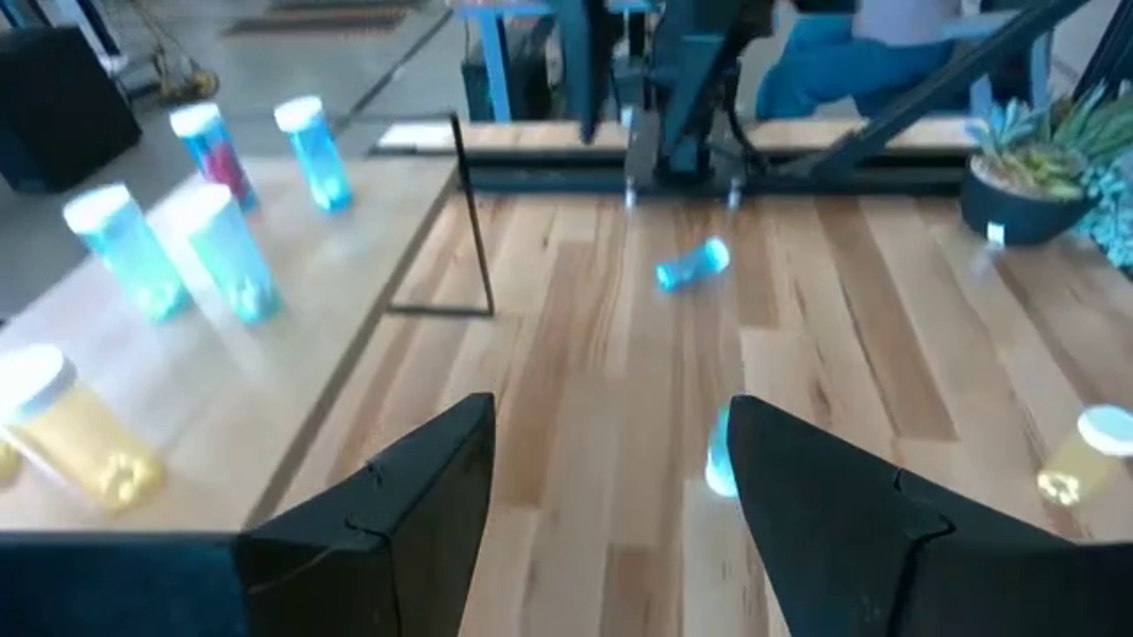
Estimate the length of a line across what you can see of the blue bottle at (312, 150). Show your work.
Physical span ≈ 6.7 cm
Endpoints: (294, 99), (333, 211)
Apparent span = sqrt((333 - 294)^2 + (211 - 99)^2) = 119 px
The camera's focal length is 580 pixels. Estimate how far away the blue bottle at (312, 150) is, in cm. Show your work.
Distance = focal length * physical span / apparent span = 580 * 6.7 / 119 = 32.7 cm
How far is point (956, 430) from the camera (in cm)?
37.0
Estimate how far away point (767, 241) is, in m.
0.538
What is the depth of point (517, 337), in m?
0.470
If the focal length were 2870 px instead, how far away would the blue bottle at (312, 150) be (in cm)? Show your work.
Distance = focal length * physical span / apparent span = 2870 * 6.7 / 119 = 161.6 cm
